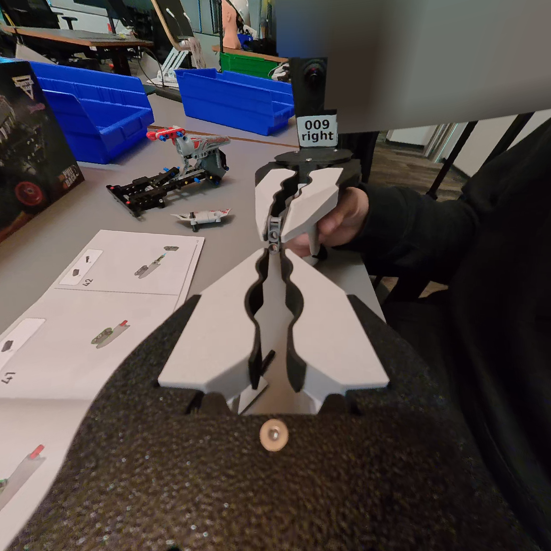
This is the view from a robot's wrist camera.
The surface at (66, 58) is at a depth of 250.8 cm.
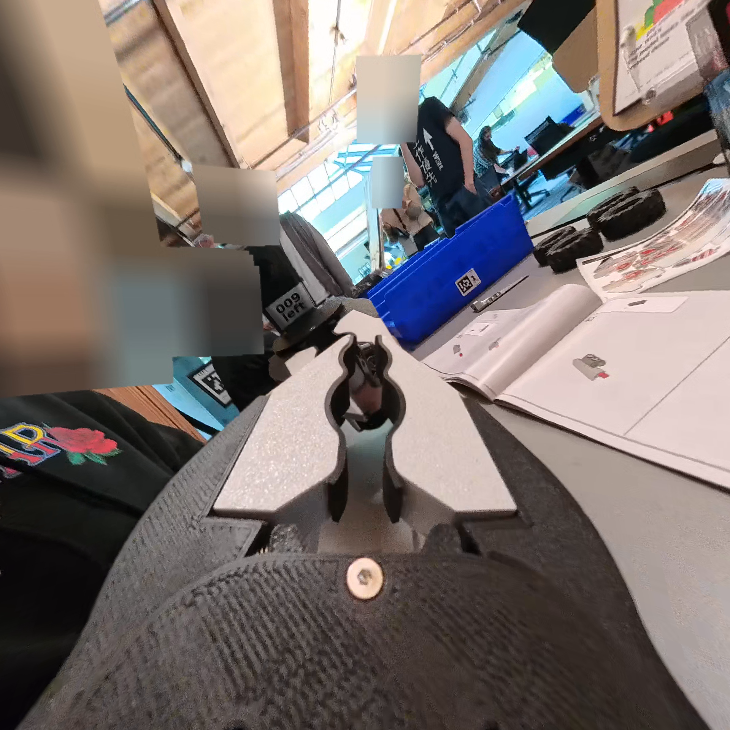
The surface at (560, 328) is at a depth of 25.3 cm.
